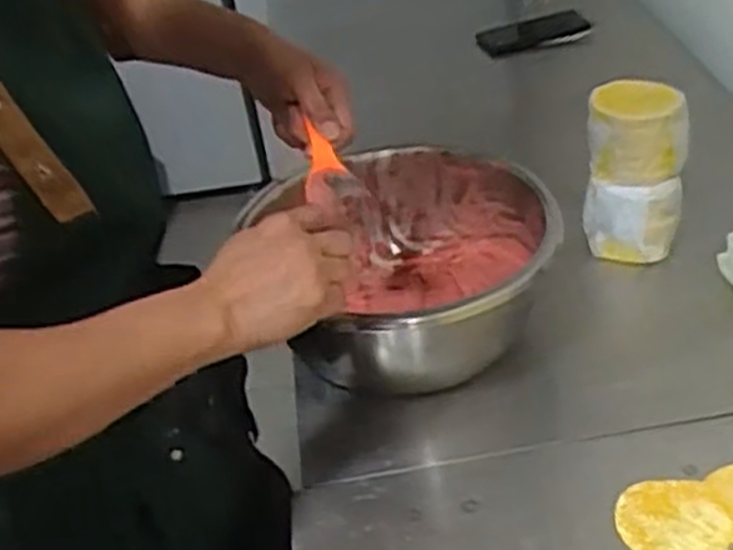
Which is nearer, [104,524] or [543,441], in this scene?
[104,524]

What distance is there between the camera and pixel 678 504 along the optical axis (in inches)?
27.15

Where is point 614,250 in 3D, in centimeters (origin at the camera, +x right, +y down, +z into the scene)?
(25.8, -2.5, 95.9)

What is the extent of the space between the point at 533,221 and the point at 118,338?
0.466 m

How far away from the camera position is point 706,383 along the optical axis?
79.7 cm

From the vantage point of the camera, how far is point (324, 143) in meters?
0.804

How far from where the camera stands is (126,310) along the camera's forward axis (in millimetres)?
571

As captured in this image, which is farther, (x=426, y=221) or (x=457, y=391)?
(x=426, y=221)

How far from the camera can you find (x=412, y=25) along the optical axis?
1442mm

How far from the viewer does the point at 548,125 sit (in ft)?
4.945

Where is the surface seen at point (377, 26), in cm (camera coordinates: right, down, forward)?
(2.1, -37.7, 147.5)

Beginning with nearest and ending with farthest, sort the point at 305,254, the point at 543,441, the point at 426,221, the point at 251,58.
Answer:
the point at 305,254 → the point at 543,441 → the point at 251,58 → the point at 426,221

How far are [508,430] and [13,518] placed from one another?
38.7 cm

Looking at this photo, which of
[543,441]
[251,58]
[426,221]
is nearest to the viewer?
[543,441]

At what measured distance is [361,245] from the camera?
38.96 inches

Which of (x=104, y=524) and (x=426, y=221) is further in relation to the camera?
(x=426, y=221)

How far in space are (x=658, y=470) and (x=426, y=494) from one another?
0.609ft

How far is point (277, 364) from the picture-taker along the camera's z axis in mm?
1912

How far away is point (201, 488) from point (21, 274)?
21.6 cm

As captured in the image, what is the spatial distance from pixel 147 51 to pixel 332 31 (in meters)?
0.678

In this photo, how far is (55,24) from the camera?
0.707 meters

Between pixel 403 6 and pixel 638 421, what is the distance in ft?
2.826

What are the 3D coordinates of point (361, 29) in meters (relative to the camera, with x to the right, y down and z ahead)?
(-0.004, -0.377, 1.494)
